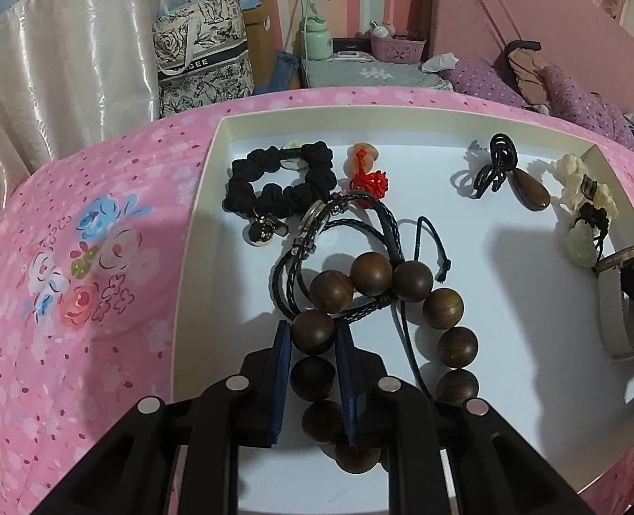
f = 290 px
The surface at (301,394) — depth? 108 mm.
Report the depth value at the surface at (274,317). 140 mm.
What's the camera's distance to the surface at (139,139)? 207 mm.
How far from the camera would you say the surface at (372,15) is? 764 mm.
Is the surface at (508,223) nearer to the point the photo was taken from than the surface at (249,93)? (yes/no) Yes.
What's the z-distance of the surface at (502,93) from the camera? 666 mm.
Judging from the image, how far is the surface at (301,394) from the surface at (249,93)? 734 mm.
